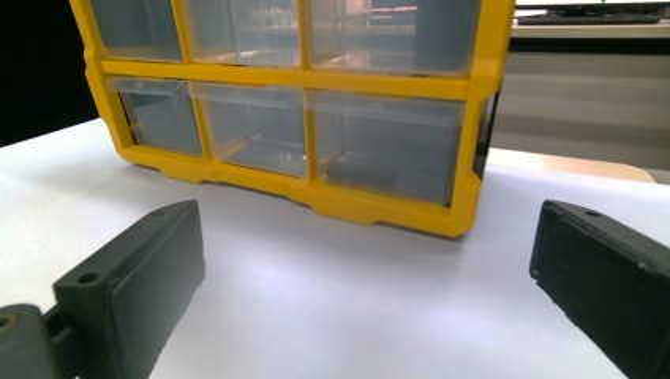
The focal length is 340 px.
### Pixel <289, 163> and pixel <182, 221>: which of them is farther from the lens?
pixel <289, 163>

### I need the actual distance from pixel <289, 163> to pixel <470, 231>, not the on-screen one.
162 millimeters

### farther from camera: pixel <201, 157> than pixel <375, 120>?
yep

